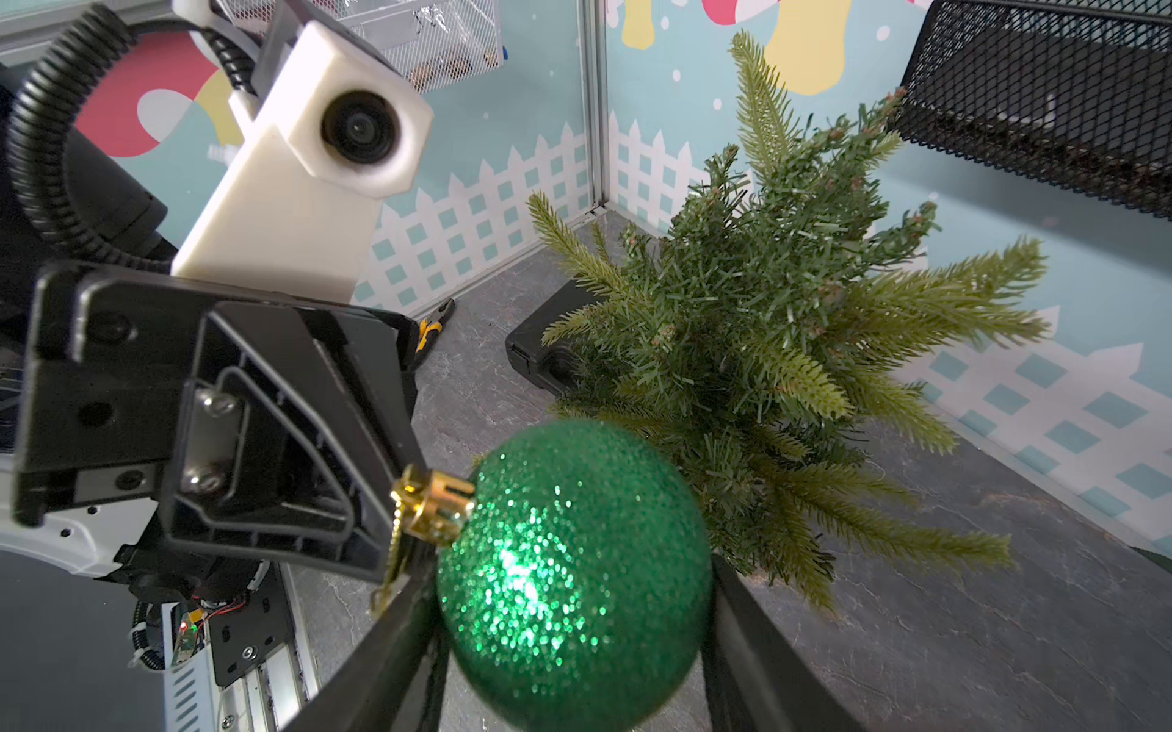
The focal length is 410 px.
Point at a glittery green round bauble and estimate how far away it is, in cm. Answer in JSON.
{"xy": [575, 570], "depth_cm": 6.9}
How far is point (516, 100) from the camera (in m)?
0.684
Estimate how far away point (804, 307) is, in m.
0.158
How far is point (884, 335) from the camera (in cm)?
18.3
